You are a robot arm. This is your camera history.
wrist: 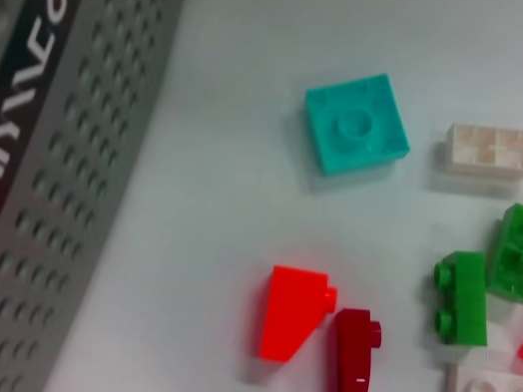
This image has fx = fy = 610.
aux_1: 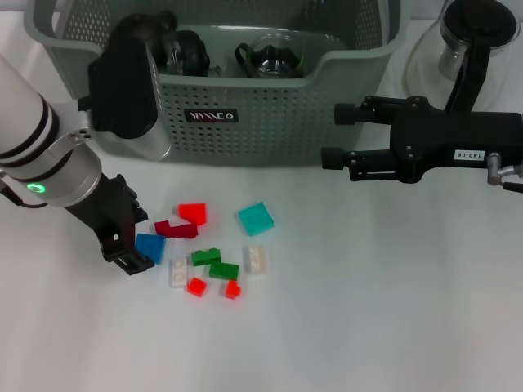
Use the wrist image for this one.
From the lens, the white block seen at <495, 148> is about 219 mm away.
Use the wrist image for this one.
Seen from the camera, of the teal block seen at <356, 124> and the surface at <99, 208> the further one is the teal block seen at <356, 124>.
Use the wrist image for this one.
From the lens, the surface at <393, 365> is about 210 mm away.
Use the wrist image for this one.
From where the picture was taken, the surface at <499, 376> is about 201 mm away.
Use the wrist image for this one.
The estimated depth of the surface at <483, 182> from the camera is 227 mm.
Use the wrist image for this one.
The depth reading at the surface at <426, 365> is 210 mm.
